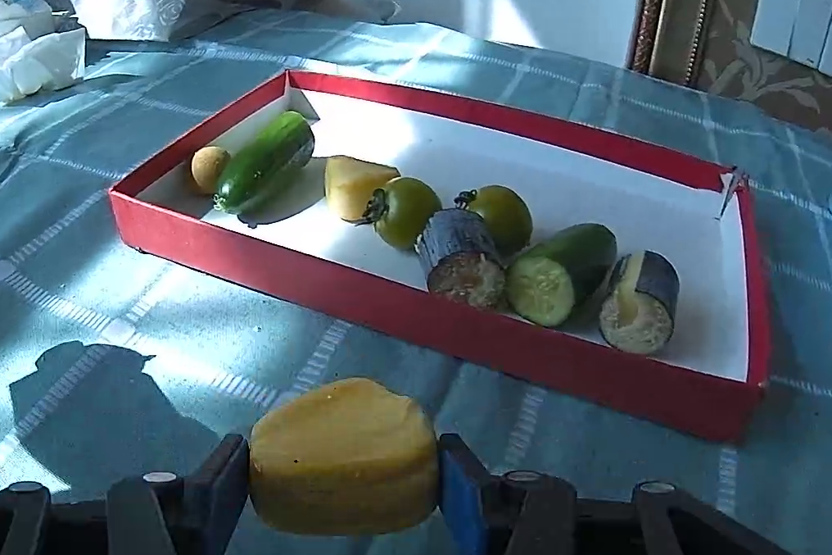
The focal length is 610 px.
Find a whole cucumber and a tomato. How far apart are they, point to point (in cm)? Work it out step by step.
Whole cucumber: pixel (280, 152), depth ≈ 32.5 cm
Tomato: pixel (398, 211), depth ≈ 28.4 cm
Difference across the image ≈ 7.1 cm
Depth difference = 32.5 − 28.4 = 4.1 cm
Straight-line distance = √(difference across the image² + depth difference²) = √(7.1² + 4.1²) = 8.2 cm
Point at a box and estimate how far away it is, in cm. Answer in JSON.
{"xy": [657, 197], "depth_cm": 33.6}
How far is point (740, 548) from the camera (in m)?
0.065
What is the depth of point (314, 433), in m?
0.134
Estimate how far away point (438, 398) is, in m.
0.236
